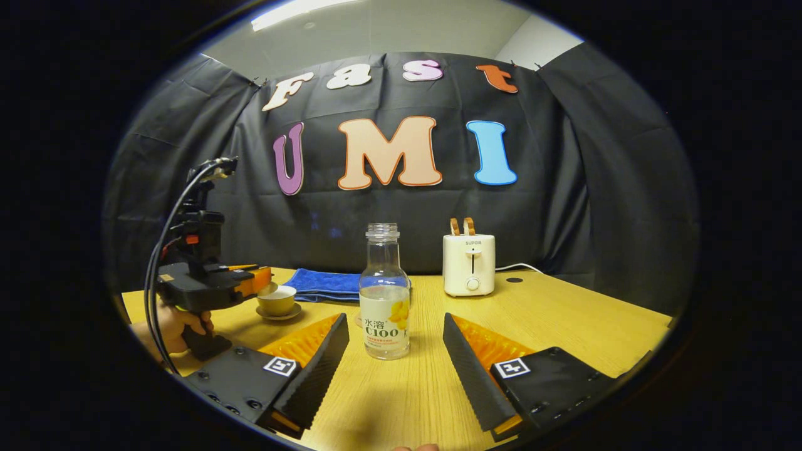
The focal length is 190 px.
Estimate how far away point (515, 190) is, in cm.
57.6
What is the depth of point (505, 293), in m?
0.425
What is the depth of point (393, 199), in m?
0.624
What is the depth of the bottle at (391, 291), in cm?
21.7
